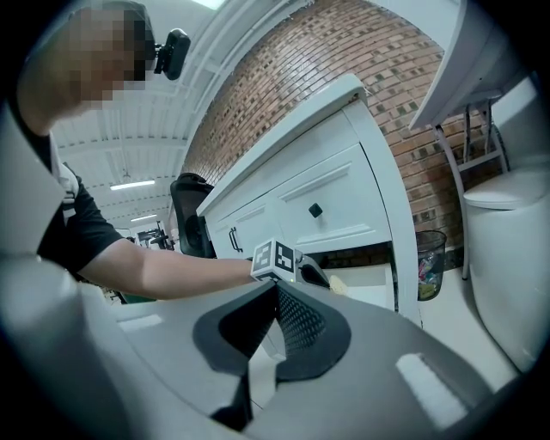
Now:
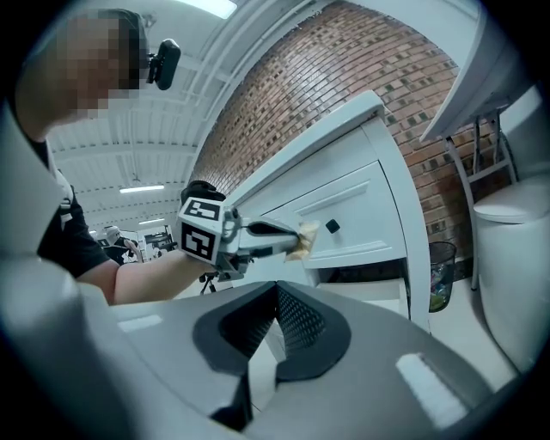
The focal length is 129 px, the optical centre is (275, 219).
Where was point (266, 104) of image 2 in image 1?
[256, 94]
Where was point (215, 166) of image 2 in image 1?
[205, 158]
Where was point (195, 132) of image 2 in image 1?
[185, 125]
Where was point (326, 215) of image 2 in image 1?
[310, 199]
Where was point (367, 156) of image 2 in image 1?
[348, 139]
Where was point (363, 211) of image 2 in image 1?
[345, 194]
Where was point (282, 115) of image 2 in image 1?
[271, 105]
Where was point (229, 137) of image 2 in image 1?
[218, 128]
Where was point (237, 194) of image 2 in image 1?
[224, 183]
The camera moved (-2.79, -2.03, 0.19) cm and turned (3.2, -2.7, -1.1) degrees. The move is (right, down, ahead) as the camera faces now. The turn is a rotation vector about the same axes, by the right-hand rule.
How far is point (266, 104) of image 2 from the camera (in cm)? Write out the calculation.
In image 1: (256, 94)
Lens distortion: too large to triangulate
Estimated depth ≈ 94.6 cm
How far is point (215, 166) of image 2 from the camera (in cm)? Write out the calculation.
In image 1: (205, 158)
Lens distortion: too large to triangulate
Estimated depth ≈ 180.9 cm
